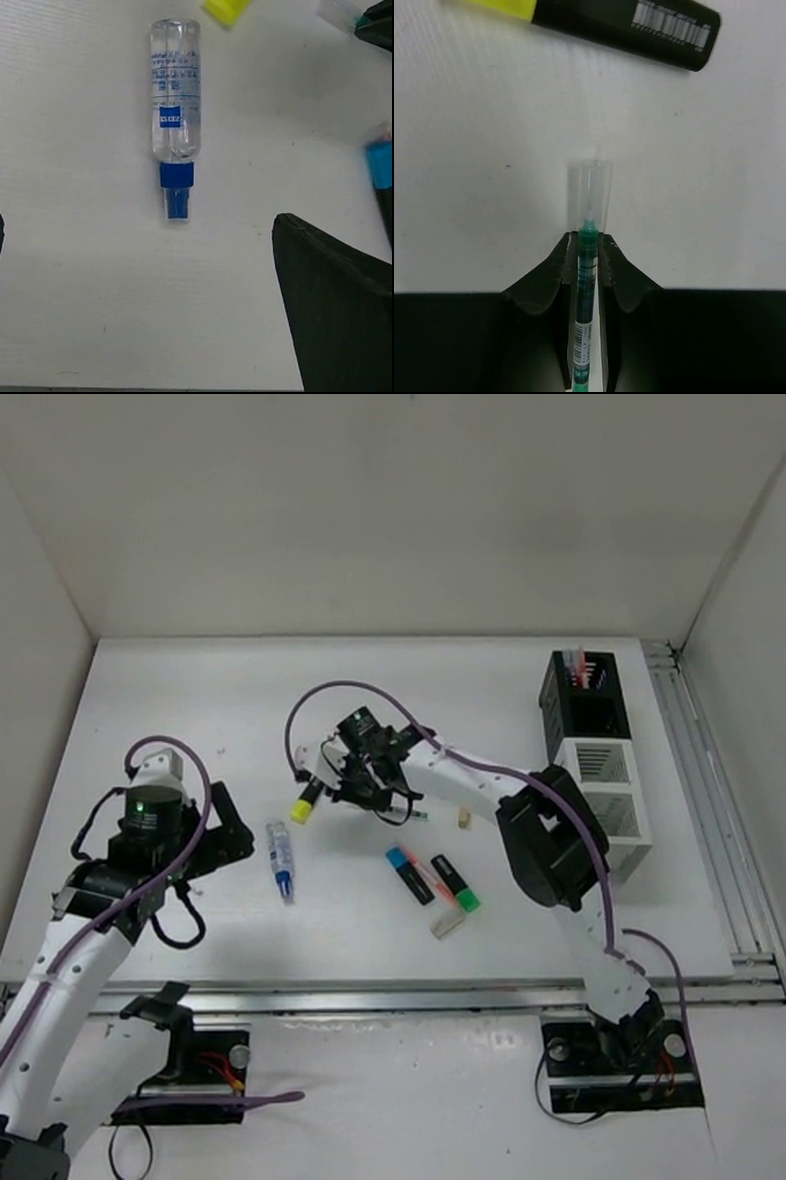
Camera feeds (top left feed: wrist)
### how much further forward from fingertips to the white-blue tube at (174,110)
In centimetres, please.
12.3

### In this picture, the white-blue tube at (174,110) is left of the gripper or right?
right

